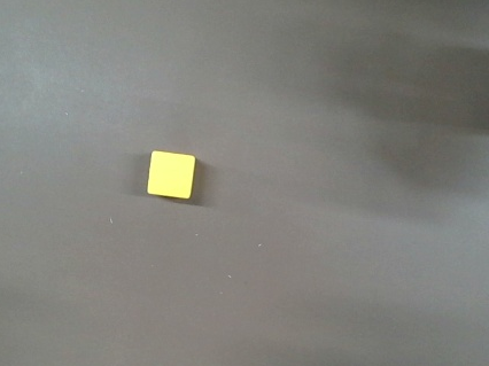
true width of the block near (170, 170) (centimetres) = 5
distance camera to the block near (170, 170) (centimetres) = 51
